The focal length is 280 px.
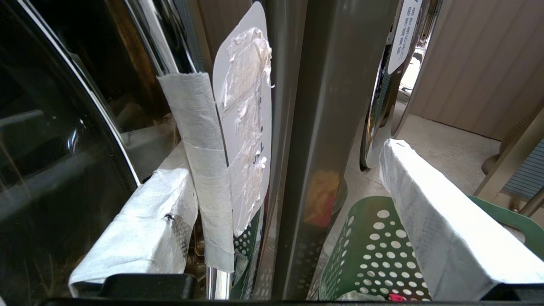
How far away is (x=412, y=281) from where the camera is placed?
463 millimetres

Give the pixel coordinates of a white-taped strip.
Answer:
(204, 170)

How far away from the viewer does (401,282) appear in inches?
18.63
